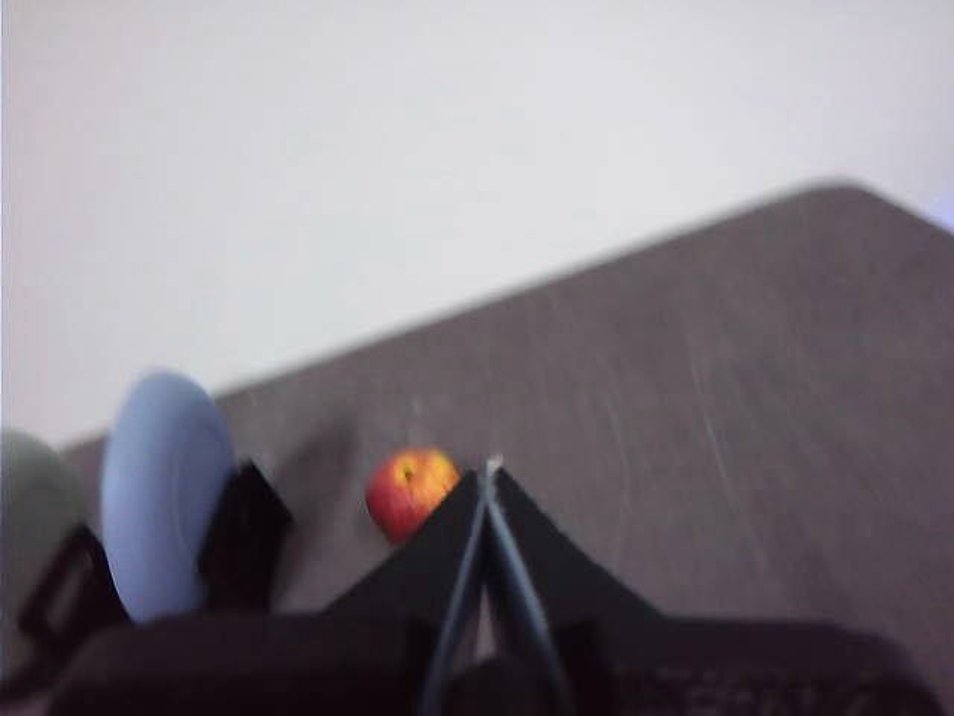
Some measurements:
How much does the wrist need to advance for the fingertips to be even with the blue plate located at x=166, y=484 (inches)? 10.6in
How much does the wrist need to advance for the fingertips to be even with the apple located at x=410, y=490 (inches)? 12.1in
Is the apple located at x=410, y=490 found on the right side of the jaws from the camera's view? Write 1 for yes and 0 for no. 0
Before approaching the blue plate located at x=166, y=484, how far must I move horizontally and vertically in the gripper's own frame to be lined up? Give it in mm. 212mm left / 168mm down
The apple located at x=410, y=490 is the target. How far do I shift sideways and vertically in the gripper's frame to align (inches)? 2.2in left / 7.7in down
